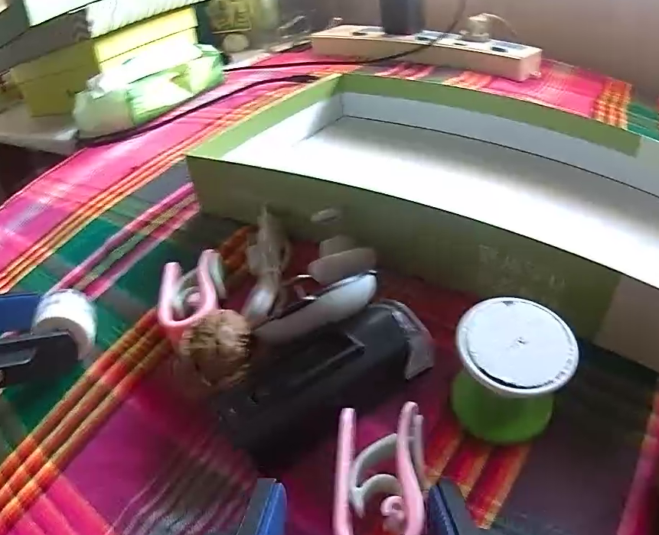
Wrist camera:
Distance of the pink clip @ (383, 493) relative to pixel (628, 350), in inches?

~4.2 inches

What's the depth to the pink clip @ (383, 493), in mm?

Around 111 millimeters.

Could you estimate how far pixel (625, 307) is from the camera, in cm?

The depth is 13.7 centimeters.

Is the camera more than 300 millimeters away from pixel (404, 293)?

no

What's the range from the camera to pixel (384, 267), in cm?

19.5 centimeters or so.

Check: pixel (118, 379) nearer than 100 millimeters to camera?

no

